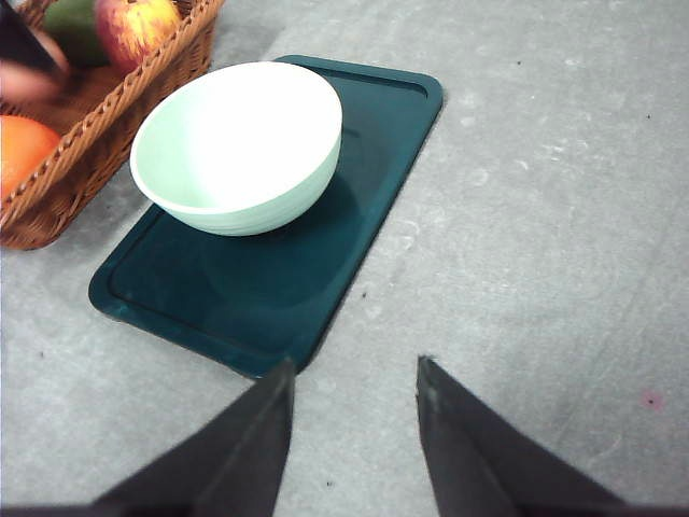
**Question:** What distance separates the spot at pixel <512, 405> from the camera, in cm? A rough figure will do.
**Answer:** I'd estimate 25 cm.

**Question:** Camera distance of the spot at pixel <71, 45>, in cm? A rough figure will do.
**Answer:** Looks like 43 cm.

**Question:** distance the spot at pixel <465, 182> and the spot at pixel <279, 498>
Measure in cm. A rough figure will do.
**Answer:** It comes to 22 cm.

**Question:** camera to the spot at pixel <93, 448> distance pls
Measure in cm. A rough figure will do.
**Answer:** It's 27 cm away.

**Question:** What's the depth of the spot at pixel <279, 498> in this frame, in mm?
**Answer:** It's 240 mm away.

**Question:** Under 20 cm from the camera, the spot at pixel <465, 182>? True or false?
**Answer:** false

